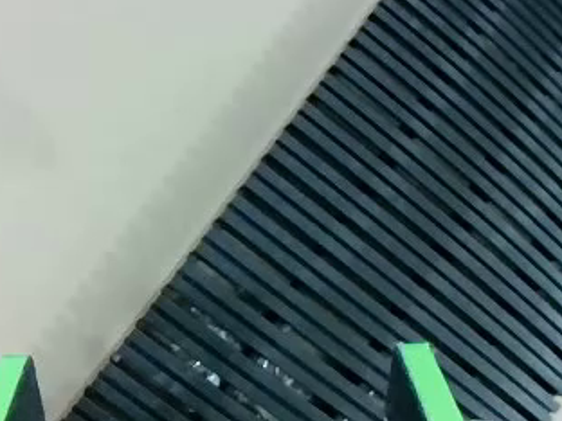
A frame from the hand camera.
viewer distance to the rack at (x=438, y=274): 10.5 inches
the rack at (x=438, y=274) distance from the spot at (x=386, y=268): 0.9 inches
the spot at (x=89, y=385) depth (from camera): 8.9 inches
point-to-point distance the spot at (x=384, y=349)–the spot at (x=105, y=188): 5.1 inches
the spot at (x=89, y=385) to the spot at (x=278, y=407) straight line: 2.8 inches
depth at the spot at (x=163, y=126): 10.3 inches
